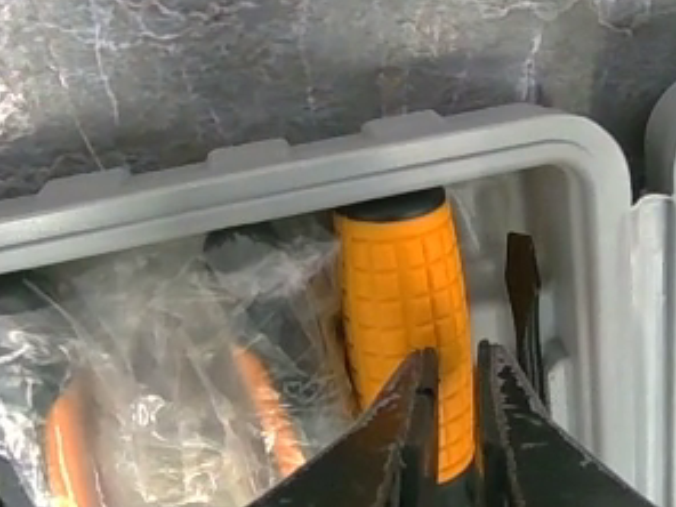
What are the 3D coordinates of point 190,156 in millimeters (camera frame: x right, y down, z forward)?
(-25, -17, 157)

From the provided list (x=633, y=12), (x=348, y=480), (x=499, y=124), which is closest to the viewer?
(x=348, y=480)

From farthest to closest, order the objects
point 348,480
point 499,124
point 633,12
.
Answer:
point 633,12
point 499,124
point 348,480

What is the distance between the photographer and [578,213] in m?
0.15

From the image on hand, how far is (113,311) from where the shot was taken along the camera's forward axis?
0.14 metres

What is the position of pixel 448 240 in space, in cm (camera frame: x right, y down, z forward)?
(1.8, -0.2, 14.4)

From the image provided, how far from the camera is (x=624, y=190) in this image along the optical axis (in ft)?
0.48

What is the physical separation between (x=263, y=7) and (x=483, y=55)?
0.127 feet

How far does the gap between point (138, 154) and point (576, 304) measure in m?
0.08

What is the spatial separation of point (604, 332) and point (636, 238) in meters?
0.02

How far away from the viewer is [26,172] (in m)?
0.15

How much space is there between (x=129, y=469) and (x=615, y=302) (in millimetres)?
87

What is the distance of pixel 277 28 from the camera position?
15.0cm

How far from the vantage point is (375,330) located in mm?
145

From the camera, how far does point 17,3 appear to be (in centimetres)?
14.4

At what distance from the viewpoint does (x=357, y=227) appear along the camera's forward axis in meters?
0.14

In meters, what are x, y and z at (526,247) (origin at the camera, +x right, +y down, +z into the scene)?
(0.033, -0.001, 0.154)

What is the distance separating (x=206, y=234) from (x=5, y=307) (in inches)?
1.22

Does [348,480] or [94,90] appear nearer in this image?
[348,480]

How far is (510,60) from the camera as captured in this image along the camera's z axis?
0.519 ft

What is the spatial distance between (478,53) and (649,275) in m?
0.05

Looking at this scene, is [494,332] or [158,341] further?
[494,332]

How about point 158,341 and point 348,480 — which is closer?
point 348,480
